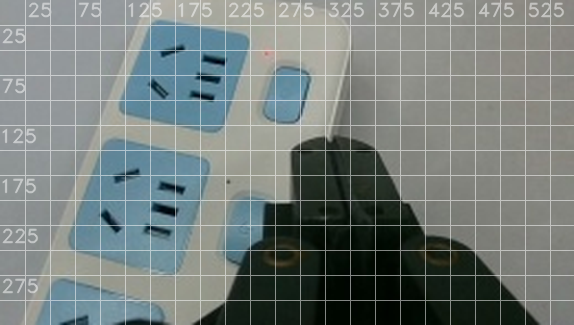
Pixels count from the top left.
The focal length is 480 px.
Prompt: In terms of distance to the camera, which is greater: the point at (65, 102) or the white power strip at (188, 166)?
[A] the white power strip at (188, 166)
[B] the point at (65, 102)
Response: [B] the point at (65, 102)

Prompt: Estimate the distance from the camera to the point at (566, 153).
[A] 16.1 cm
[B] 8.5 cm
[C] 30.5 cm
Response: [A] 16.1 cm

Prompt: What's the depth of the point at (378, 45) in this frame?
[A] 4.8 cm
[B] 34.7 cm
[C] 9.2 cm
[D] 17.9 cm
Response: [D] 17.9 cm

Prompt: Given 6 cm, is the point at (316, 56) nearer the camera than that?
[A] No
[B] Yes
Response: [A] No

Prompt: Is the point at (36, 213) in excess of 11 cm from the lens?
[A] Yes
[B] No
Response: [A] Yes

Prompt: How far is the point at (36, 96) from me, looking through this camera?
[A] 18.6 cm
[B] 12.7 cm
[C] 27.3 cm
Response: [A] 18.6 cm

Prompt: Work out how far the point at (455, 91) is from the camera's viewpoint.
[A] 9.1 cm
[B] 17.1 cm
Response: [B] 17.1 cm

